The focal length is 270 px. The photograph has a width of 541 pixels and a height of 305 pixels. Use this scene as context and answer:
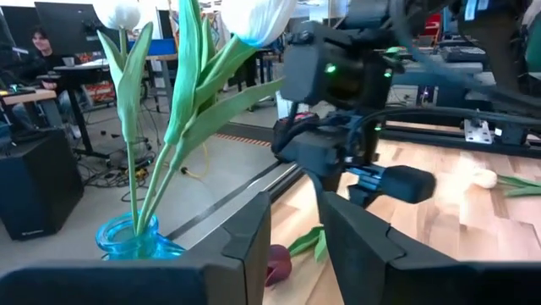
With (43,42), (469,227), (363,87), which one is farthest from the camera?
(43,42)

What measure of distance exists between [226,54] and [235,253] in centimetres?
12.7

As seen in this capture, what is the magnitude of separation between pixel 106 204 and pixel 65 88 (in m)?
1.298

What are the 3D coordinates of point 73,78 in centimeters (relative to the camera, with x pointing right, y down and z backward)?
(-188.9, -72.4, -256.0)

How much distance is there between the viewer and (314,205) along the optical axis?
1.505 ft

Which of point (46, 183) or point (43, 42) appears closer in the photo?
point (46, 183)

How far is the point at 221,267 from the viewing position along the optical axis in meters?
0.041

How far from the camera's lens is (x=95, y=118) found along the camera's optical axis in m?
3.995

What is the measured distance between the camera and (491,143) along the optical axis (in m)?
0.611

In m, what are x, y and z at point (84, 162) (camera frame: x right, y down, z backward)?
(-1.955, 0.074, -2.809)

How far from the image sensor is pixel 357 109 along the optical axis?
0.291m

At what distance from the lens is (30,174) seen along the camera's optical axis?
1.613 meters

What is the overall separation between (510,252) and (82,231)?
2166mm

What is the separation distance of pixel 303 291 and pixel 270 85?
0.764ft

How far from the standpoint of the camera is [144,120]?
407.8 centimetres

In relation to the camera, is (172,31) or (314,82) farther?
(172,31)

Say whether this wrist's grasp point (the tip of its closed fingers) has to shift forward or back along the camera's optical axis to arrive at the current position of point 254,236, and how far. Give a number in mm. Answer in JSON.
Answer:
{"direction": "back", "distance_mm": 41}

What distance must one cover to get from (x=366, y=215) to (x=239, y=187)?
7.215 feet

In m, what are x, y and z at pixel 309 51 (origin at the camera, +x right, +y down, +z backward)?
(0.033, -0.094, -0.248)

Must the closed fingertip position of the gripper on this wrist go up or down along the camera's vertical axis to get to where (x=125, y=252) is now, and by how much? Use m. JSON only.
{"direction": "down", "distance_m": 0.056}

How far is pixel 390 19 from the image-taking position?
26.5cm

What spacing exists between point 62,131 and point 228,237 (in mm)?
2525

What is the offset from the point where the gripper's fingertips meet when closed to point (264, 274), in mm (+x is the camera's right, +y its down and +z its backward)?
(-13, 18, 25)

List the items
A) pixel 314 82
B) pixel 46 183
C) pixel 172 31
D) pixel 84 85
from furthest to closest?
pixel 172 31
pixel 84 85
pixel 46 183
pixel 314 82

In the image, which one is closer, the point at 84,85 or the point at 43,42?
the point at 43,42

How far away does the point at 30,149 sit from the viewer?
1.645 m

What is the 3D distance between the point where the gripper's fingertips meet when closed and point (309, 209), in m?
0.350
